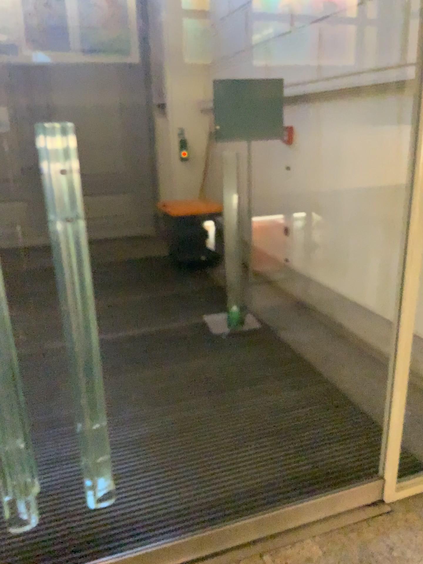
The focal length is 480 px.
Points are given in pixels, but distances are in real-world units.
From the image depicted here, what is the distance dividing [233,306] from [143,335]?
856 millimetres

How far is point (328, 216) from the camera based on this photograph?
11.9ft

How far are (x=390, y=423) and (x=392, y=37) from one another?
216 centimetres

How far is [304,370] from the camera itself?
122 inches

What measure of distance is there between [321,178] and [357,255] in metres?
0.71

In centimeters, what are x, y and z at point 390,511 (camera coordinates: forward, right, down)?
(195, 74, 97)

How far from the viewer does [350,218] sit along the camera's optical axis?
336 cm

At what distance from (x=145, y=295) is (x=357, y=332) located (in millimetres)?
2049

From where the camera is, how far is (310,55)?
11.6 ft

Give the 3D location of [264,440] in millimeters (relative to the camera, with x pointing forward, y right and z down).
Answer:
(2414, 273, 837)

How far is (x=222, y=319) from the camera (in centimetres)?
372

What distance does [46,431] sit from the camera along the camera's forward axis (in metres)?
2.36

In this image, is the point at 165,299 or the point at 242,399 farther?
the point at 165,299

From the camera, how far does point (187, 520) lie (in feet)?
6.36

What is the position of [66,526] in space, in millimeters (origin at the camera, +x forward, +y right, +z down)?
(1895, -576, 999)

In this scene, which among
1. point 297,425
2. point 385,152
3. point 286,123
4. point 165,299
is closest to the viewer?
point 297,425

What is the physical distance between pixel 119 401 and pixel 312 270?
201 centimetres

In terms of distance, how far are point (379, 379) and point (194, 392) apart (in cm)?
115

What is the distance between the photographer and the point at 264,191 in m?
4.56

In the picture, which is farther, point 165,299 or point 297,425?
point 165,299

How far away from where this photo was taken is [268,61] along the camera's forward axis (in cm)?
418

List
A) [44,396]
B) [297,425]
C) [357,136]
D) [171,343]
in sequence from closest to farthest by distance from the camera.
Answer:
[297,425], [44,396], [357,136], [171,343]

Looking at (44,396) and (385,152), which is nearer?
(44,396)
